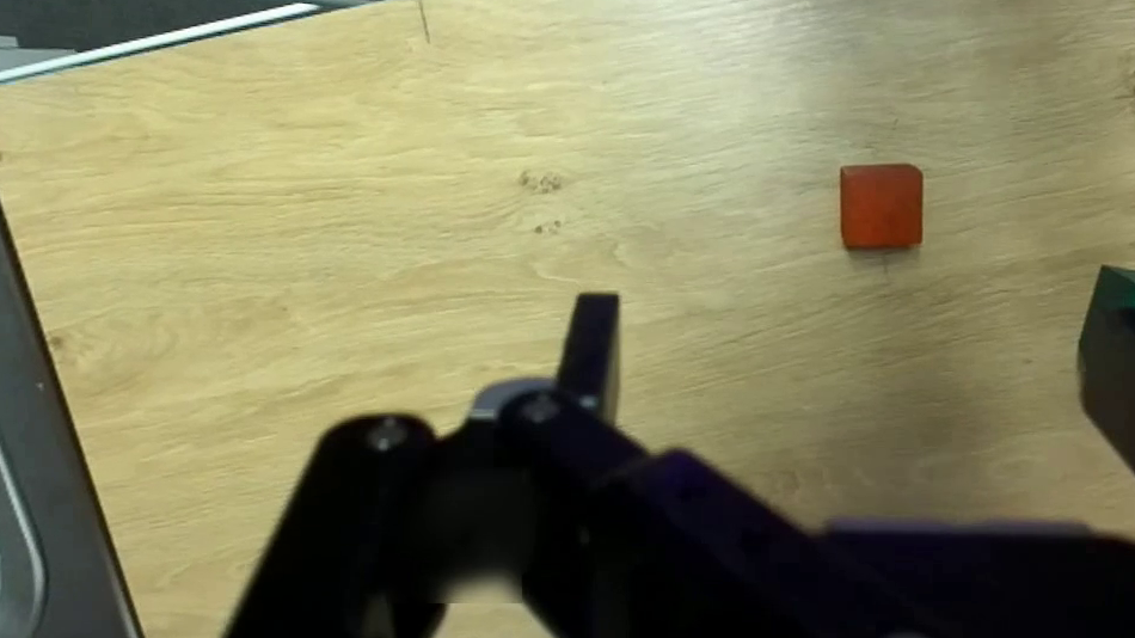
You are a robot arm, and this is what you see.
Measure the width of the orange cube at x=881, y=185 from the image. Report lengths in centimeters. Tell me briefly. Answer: Close to 4.4 centimeters.
